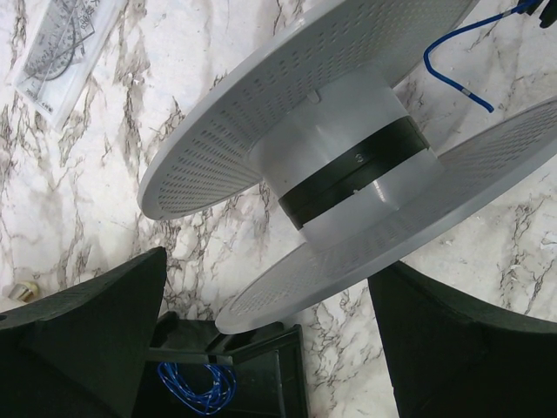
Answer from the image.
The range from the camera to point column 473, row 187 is 96 mm.
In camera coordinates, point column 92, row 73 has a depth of 344 mm.
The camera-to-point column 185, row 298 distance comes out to 355 mm.
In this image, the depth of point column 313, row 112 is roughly 146 mm.
